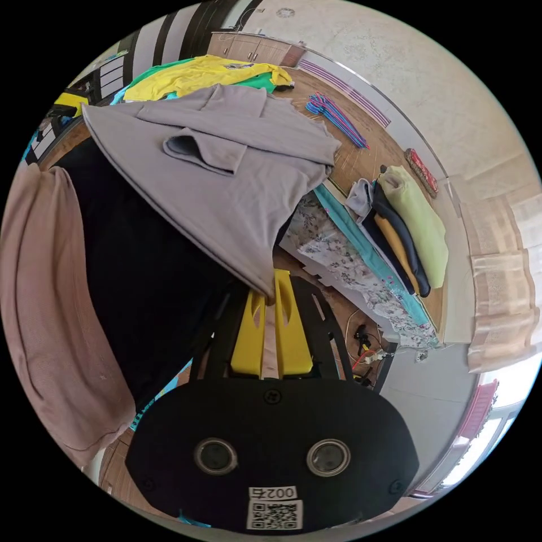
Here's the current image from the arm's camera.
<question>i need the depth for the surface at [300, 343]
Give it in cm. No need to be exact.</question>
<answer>7 cm</answer>
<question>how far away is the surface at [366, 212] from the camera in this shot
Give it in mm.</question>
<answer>448 mm</answer>
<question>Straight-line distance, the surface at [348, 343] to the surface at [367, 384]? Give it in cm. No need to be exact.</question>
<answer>52 cm</answer>
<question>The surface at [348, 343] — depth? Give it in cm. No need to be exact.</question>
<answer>118 cm</answer>
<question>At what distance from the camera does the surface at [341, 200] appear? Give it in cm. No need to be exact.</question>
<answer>46 cm</answer>
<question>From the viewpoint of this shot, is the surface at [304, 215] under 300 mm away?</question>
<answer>no</answer>
